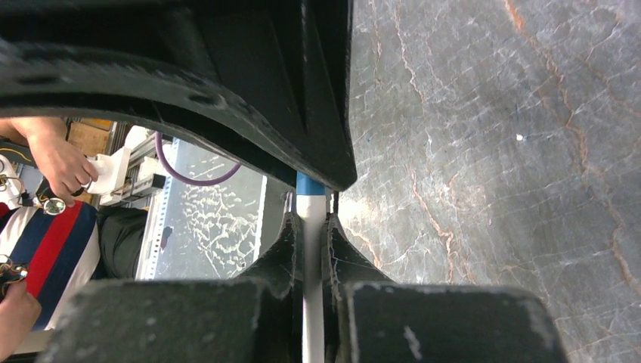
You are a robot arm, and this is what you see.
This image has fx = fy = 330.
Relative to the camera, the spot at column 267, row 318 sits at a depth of 39mm.
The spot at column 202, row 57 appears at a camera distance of 75mm.
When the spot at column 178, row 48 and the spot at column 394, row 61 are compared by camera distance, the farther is the spot at column 394, row 61.
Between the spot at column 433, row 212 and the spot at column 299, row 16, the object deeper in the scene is the spot at column 433, row 212.
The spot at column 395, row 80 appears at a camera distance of 301mm.
